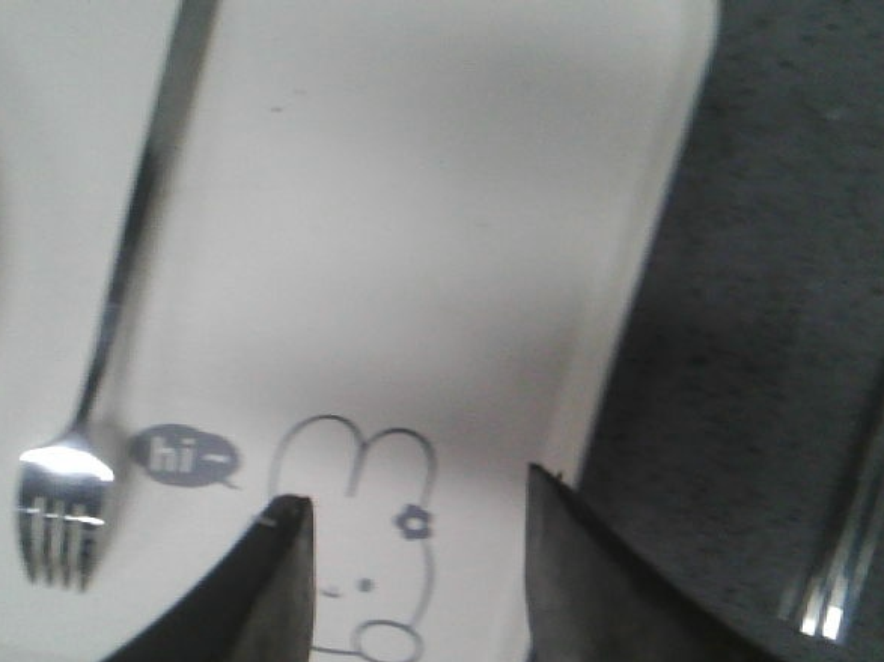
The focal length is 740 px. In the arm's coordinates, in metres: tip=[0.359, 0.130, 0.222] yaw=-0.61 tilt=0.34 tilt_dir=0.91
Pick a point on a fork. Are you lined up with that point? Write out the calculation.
Fork: pixel (65, 480)
Where the gripper would land: (420, 443)
Offset right in the image: about -0.096 m
Offset up in the image: about -0.005 m
Image right, in the arm's axes = (cos(yaw), sin(yaw)) = (cos(-0.61), sin(-0.61)) = (0.820, -0.573)
Image up, in the arm's axes = (-sin(yaw), cos(yaw)) = (0.573, 0.820)
Move = offset right * image right + offset up * image up = -0.096 * (0.820, -0.573) + (-0.005) * (0.573, 0.820) = (-0.082, 0.051) m
Target = tip + move = (0.359, 0.130) + (-0.082, 0.051) = (0.277, 0.181) m
Length of the move = sqrt((-0.082)^2 + 0.051^2) = 0.097 m
Lined up (within 0.02 m)? 0.097 >= 0.02, so no
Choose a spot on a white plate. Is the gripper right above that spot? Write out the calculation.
White plate: pixel (417, 188)
Where the gripper would land: (420, 443)
Offset right in the image: about 0.001 m
Offset up in the image: about 0.075 m
Image right, in the arm's axes = (cos(yaw), sin(yaw)) = (cos(-0.61), sin(-0.61)) = (0.820, -0.573)
Image up, in the arm's axes = (-sin(yaw), cos(yaw)) = (0.573, 0.820)
Move = offset right * image right + offset up * image up = 0.001 * (0.820, -0.573) + 0.075 * (0.573, 0.820) = (0.044, 0.061) m
Target = tip + move = (0.359, 0.130) + (0.044, 0.061) = (0.403, 0.191) m
Length of the move = sqrt(0.044^2 + 0.061^2) = 0.075 m
Lined up (within 0.02 m)? 0.075 >= 0.02, so no
